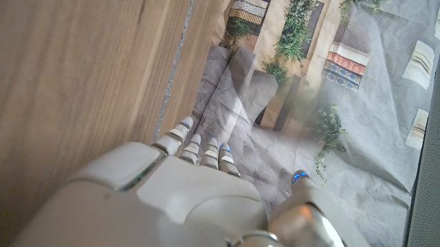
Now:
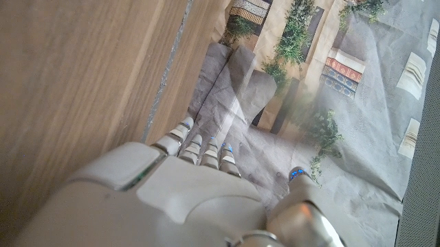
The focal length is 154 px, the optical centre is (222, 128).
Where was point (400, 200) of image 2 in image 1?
[408, 191]
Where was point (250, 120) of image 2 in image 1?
[253, 119]
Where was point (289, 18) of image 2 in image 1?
[288, 16]
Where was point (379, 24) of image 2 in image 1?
[382, 13]
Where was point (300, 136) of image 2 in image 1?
[303, 133]
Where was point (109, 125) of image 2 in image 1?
[123, 140]
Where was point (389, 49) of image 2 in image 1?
[394, 38]
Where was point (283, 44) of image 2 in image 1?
[283, 42]
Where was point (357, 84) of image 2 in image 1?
[360, 77]
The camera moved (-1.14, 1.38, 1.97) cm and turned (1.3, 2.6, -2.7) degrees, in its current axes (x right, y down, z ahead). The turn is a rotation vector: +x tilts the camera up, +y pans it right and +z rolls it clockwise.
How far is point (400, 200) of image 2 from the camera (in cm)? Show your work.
Match in image 1: (408, 191)
Lens distortion: small, but non-square pixels can throw off triangulation
Depth ≈ 53.4 cm
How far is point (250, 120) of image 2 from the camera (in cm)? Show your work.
Match in image 1: (253, 119)
Lens distortion: small
Corrected for the turn = (253, 119) rotated by (-1.3, -2.6, 2.7) degrees = (246, 124)
Parallax in x = 246 - 250 = -4 px, too small to triangulate
Depth ≈ 54.1 cm
